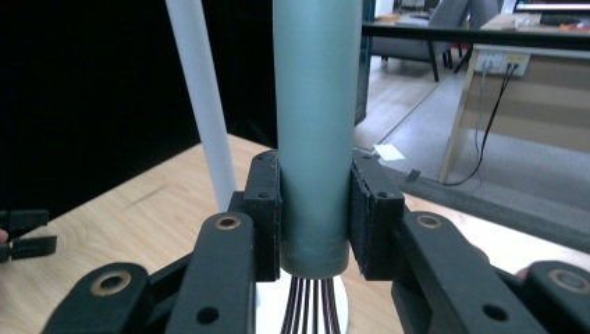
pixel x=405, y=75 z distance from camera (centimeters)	320.3
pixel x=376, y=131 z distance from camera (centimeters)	216.2
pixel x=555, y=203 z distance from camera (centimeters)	143.6
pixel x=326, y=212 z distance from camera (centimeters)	8.9
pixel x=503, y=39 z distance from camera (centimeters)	86.4
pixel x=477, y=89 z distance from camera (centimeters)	130.4
